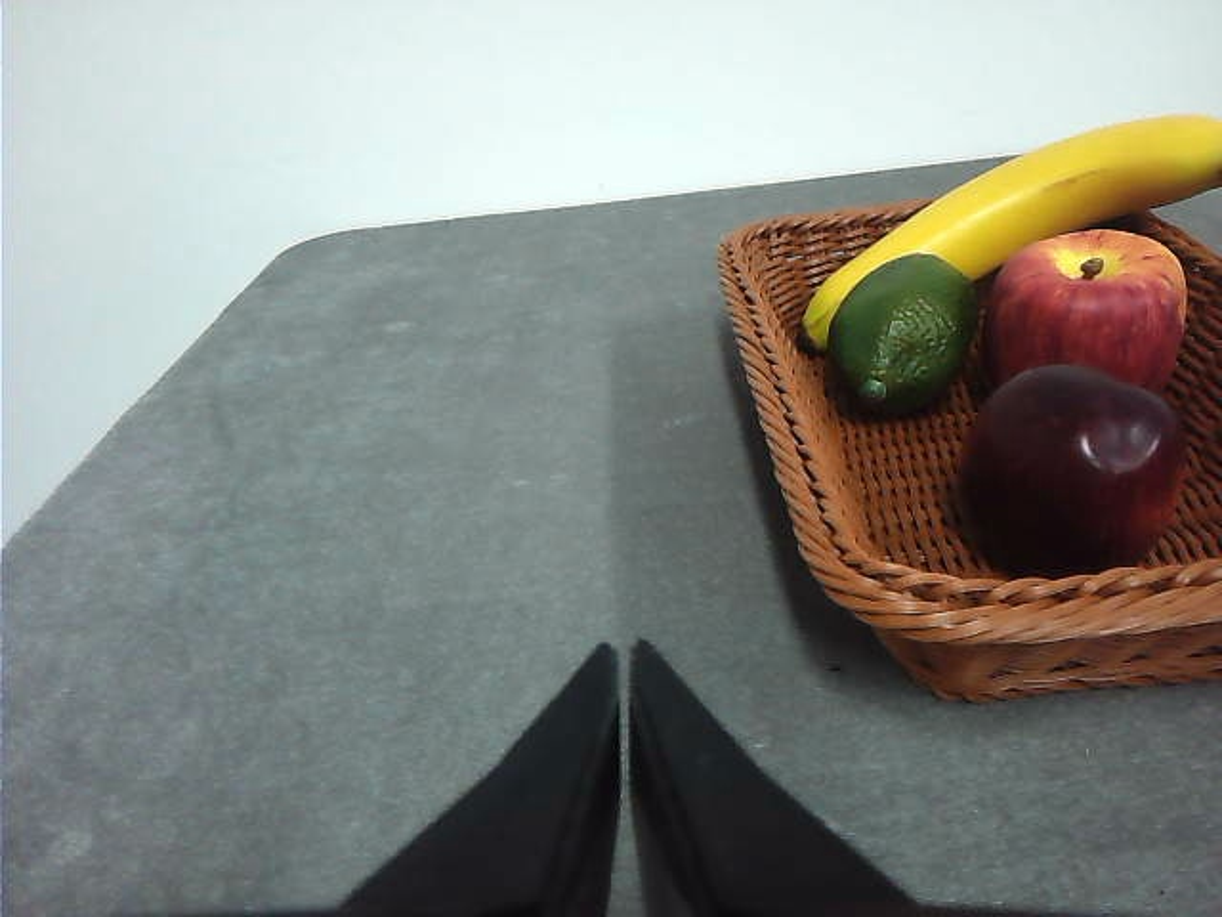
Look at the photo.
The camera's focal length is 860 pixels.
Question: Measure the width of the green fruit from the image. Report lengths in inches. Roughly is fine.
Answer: About 2 inches

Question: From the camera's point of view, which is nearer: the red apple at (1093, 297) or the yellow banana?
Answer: The red apple

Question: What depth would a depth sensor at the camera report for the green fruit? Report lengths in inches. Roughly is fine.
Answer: About 13 inches

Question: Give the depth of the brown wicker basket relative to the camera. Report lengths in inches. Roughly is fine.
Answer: About 13 inches

